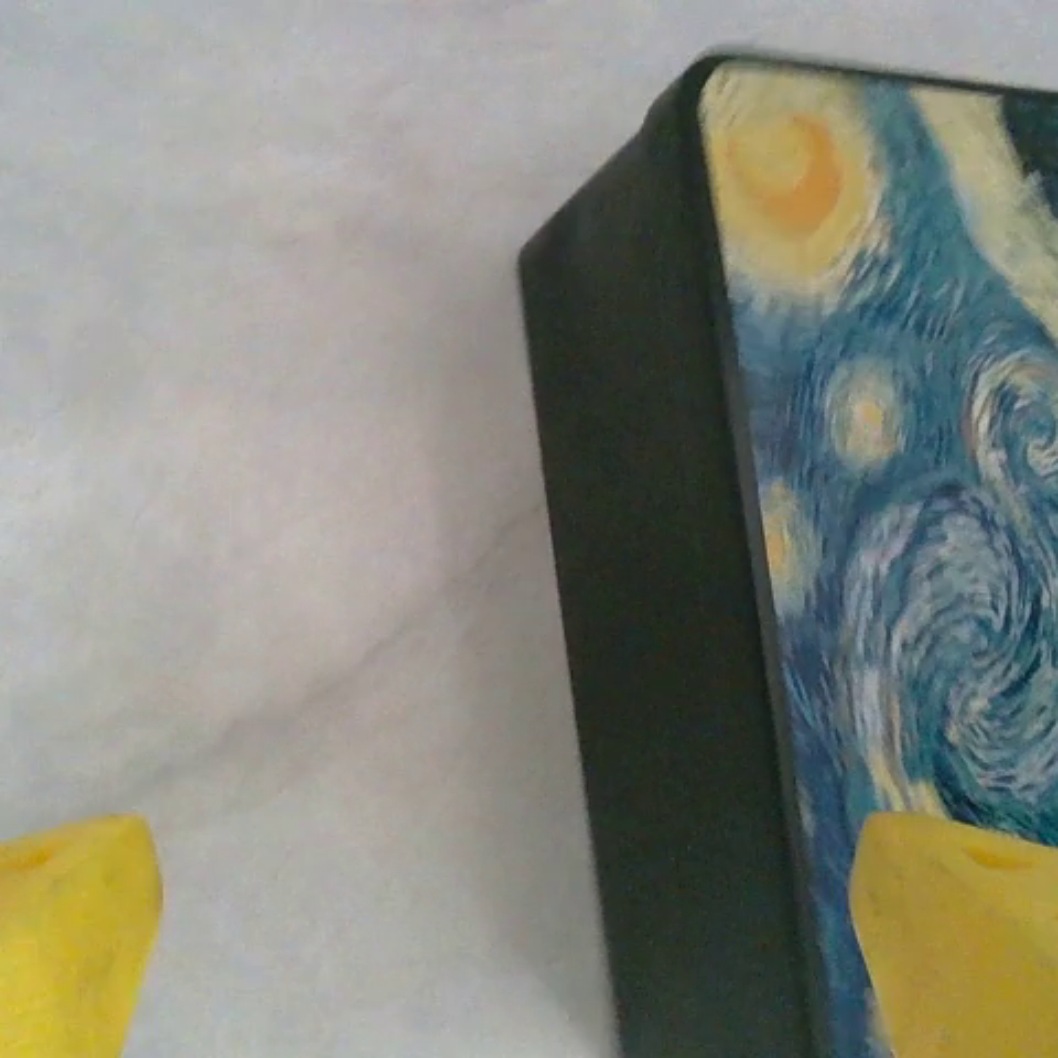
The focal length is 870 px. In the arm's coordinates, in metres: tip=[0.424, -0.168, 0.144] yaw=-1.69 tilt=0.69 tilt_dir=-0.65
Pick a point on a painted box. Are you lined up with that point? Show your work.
Painted box: pixel (871, 329)
Going straight down, the gripper lands at: (299, 742)
Offset right in the image: about 0.095 m
Offset up in the image: about 0.085 m
Image right, in the arm's axes = (cos(yaw), sin(yaw)) = (cos(-1.69), sin(-1.69)) = (-0.119, -0.993)
Image up, in the arm's axes = (-sin(yaw), cos(yaw)) = (0.993, -0.119)
Move = offset right * image right + offset up * image up = 0.095 * (-0.119, -0.993) + 0.085 * (0.993, -0.119) = (0.073, -0.104) m
Target = tip + move = (0.424, -0.168) + (0.073, -0.104) = (0.497, -0.272) m
Length of the move = sqrt(0.073^2 + (-0.104)^2) = 0.127 m
Lined up (within 0.02 m)? 0.127 >= 0.02, so no
